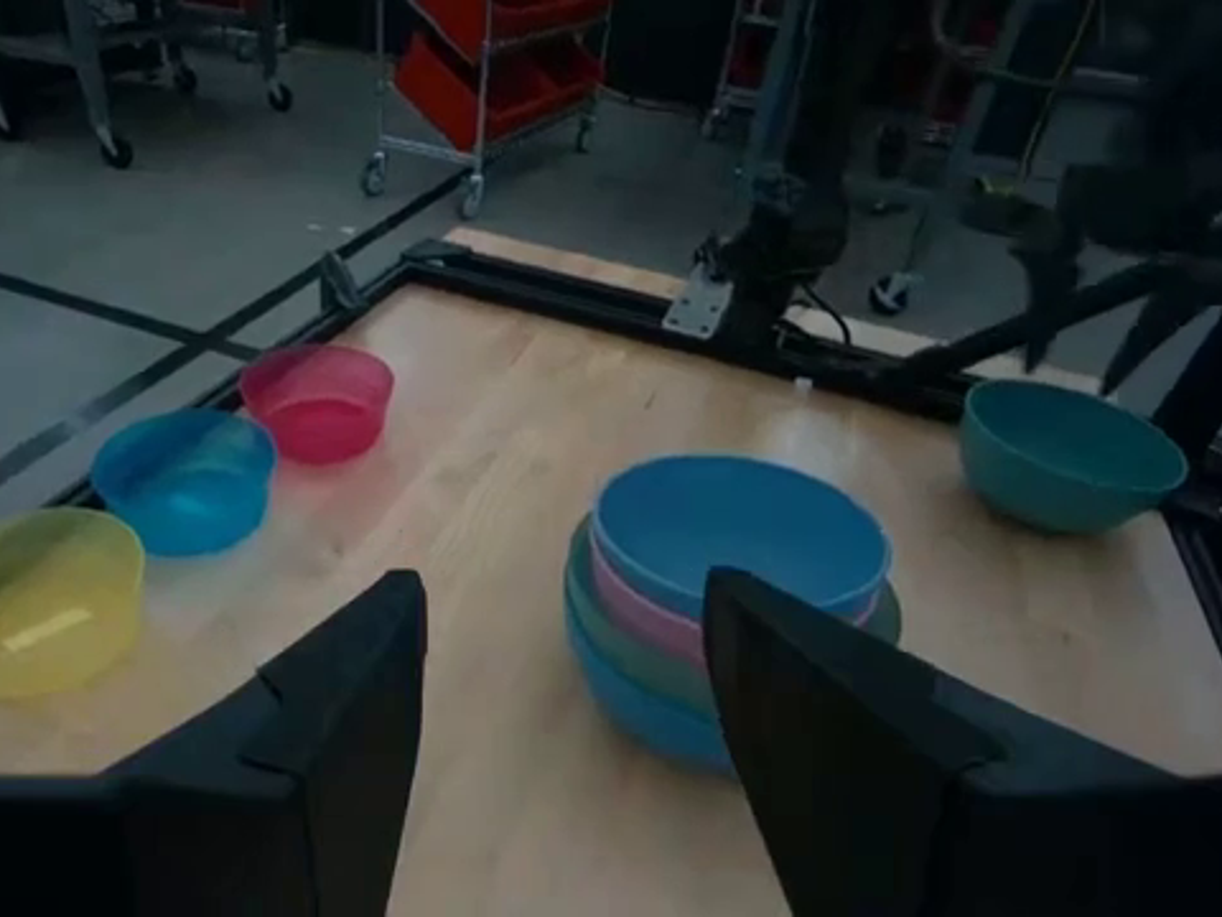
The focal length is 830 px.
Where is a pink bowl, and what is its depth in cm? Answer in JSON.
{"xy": [665, 627], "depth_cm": 37.2}
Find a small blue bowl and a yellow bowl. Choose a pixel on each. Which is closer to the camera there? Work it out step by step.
Small blue bowl: at (184, 467), depth ~ 59.0 cm
Yellow bowl: at (24, 597), depth ~ 48.6 cm
Depths: 48.6 < 59.0
Closer to the camera: yellow bowl
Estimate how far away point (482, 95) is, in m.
3.082
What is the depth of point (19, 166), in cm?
325.4
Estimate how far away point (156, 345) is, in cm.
223.8
